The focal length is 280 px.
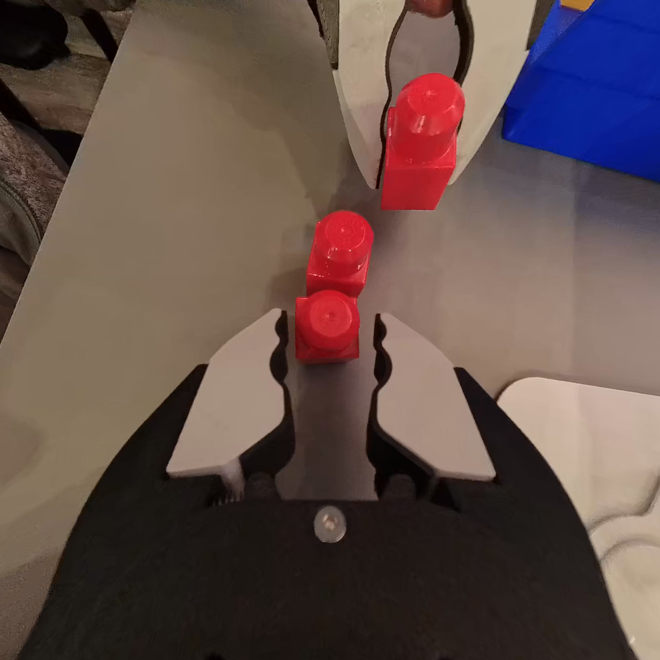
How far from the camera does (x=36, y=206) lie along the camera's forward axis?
212 mm

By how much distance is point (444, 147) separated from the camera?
120 mm

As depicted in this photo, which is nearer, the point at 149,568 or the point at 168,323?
the point at 149,568

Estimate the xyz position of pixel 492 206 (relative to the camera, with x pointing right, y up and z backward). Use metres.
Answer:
(0.117, 0.089, -0.200)

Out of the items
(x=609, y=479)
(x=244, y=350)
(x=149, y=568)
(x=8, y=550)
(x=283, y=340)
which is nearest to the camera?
(x=149, y=568)

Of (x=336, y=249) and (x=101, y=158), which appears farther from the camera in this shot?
(x=101, y=158)

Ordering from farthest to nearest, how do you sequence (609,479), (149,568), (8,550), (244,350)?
1. (609,479)
2. (8,550)
3. (244,350)
4. (149,568)

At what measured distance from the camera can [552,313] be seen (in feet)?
0.616

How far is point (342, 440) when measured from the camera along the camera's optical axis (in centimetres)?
16.3

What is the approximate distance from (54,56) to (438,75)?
0.352 m

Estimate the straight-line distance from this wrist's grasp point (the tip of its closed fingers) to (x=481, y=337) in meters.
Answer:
0.106

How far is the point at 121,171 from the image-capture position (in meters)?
0.185

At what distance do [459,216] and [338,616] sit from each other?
21.9 cm

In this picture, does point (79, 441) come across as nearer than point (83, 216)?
Yes

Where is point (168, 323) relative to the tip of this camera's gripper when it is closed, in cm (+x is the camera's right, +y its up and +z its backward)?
(-9.8, -0.3, -2.4)

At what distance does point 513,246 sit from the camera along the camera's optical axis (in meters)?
0.196

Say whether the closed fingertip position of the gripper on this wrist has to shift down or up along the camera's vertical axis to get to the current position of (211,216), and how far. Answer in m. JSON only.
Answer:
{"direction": "up", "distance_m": 0.068}

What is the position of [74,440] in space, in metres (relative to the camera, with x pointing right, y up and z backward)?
(-0.142, -0.061, -0.153)

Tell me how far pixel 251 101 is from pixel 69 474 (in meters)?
0.265

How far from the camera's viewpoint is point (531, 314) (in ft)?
0.613

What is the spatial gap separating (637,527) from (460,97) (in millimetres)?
242

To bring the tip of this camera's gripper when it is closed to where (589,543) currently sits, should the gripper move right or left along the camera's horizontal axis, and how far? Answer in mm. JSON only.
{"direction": "right", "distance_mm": 48}

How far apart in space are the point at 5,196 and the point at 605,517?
0.419 meters

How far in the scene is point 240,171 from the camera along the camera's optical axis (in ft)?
0.628

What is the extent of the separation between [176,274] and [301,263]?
0.258 ft

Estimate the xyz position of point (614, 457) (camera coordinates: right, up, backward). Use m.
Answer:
(0.173, -0.078, -0.169)

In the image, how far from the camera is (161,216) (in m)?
0.181
